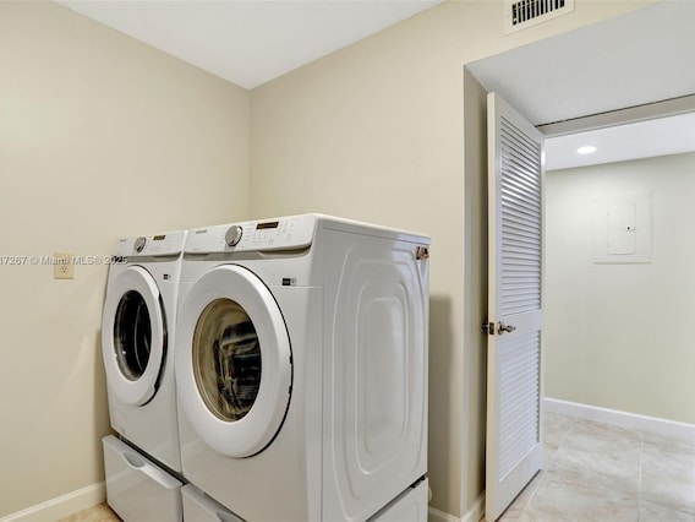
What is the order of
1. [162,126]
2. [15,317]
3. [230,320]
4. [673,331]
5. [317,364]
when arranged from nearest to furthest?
[317,364]
[230,320]
[15,317]
[162,126]
[673,331]

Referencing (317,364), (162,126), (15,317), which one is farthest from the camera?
(162,126)

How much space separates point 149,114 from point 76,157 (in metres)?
0.47

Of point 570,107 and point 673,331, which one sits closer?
point 570,107

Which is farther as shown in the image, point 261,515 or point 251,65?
point 251,65

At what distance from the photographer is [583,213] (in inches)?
133

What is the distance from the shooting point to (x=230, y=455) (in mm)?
1291

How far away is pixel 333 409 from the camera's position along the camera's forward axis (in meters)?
1.21

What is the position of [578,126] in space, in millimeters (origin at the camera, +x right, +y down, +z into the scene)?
(1328, -771, 2228)

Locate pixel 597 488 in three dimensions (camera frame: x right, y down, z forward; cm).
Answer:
(139, 126, 215)

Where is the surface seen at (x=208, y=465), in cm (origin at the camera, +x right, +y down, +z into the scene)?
(-49, 73, 144)

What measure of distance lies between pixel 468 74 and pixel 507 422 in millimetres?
1683

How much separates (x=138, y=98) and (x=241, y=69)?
632 mm

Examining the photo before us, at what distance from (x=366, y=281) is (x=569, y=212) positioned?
288 cm

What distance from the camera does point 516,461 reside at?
6.70 ft

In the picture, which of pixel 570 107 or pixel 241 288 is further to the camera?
pixel 570 107

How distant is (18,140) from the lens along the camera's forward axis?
1.83m

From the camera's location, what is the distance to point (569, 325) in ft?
11.2

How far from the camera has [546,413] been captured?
11.1 ft

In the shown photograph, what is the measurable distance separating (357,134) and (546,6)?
1.00 meters

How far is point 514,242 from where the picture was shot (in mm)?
2019

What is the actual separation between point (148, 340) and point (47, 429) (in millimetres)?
643

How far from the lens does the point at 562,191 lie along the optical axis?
3494 millimetres
